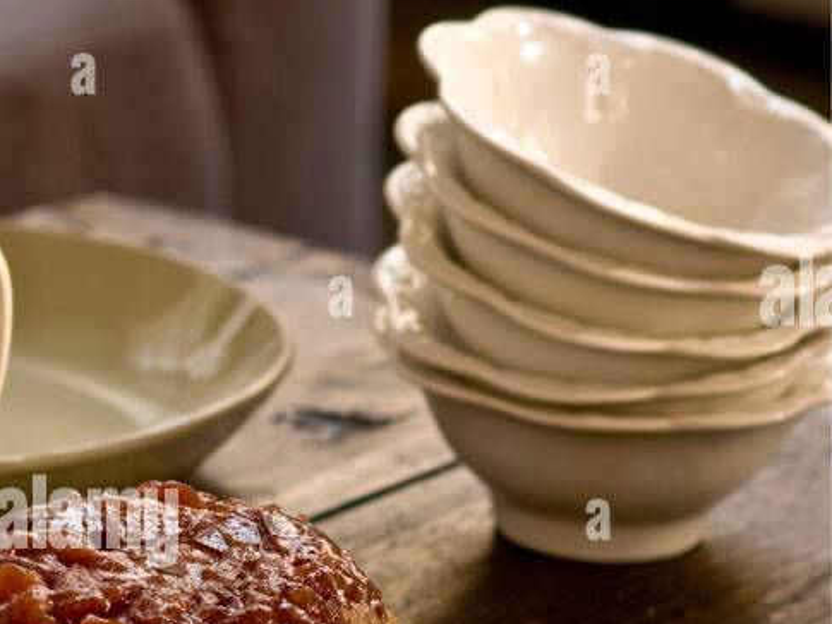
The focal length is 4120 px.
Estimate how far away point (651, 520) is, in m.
1.203
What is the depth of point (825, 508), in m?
1.247
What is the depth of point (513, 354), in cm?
118.6
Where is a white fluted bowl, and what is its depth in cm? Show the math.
Position in the image: (632, 144)
Endpoints: (417, 50), (827, 222)
Size in pixels = √((827 - 417)² + (222 - 50)²) = 445 px
Actual size ≈ 13.5 cm
Depth = focal length × actual size / size in pixels = 4120 × 13.5 / 445 = 125.0 cm
